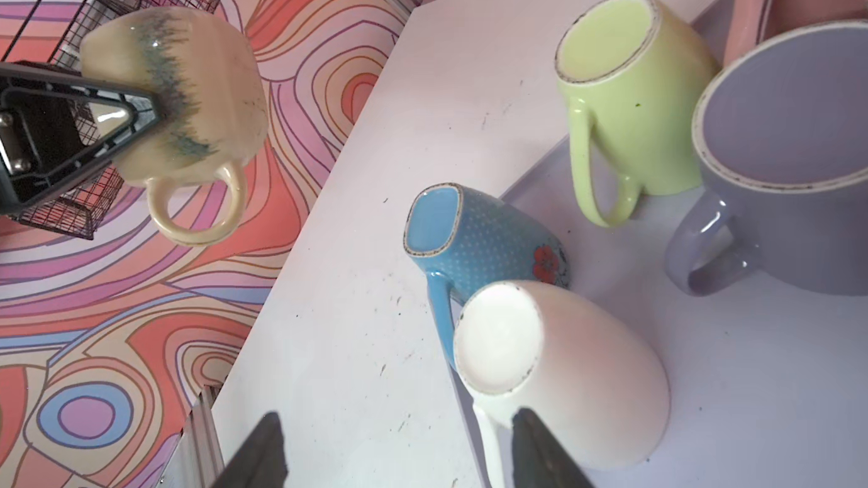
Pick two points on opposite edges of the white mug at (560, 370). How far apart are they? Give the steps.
Physical span: about 9.6 cm
Opposite edges: (534, 282), (589, 466)
Span in the image = sqrt((589 - 534)^2 + (466 - 282)^2) = 192 px
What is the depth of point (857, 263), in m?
0.171
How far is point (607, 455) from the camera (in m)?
0.215
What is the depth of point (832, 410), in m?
0.182
